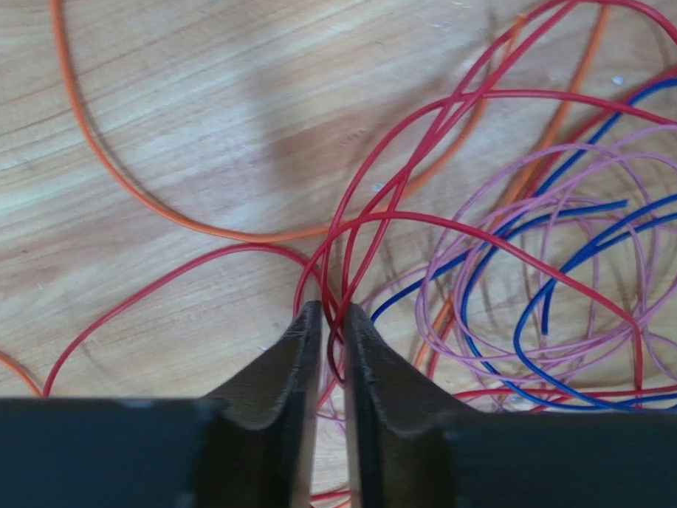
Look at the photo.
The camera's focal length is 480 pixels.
Judging by eye, pixel [9, 365] is 6.2 inches from the camera.
The z-distance from the camera to pixel [322, 52] is 4.9 inches.
Of pixel [302, 59] and pixel [70, 378], the one sitting further away is pixel [70, 378].
